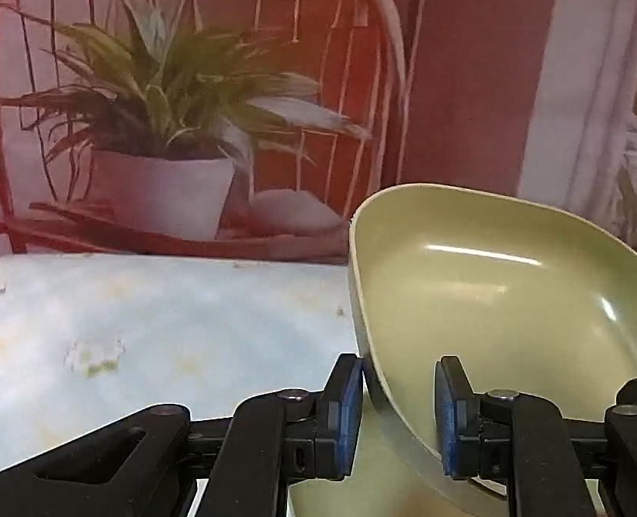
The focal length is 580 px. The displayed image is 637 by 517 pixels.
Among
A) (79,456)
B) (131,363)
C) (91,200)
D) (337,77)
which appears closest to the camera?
(79,456)

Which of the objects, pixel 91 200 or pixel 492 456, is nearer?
pixel 492 456

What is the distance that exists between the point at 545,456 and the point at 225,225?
490 mm

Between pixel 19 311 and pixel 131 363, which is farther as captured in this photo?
pixel 19 311

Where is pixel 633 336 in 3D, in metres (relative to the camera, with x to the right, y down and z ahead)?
(0.123, 0.033, 0.205)

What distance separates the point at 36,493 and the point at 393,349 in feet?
0.45

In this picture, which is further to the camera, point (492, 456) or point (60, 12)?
point (60, 12)

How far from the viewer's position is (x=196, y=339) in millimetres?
412

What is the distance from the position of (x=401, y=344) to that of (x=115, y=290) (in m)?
0.33

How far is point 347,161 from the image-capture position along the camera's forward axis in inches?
20.11

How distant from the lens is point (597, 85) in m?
0.44

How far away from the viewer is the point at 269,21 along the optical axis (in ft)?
1.44

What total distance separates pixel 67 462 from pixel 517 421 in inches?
2.87

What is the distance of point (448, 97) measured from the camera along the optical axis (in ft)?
1.53

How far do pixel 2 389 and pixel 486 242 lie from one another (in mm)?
337

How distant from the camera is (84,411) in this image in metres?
0.35

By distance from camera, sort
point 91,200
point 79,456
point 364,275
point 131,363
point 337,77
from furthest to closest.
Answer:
point 91,200 > point 337,77 > point 131,363 > point 364,275 > point 79,456

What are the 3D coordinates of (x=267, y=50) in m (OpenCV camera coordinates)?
(-0.045, -0.168, 0.455)

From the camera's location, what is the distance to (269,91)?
0.47 metres

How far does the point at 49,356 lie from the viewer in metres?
0.39

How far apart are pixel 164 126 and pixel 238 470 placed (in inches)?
18.18

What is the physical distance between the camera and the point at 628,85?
0.44 meters

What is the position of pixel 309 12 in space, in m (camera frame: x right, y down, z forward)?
(-0.010, -0.194, 0.433)
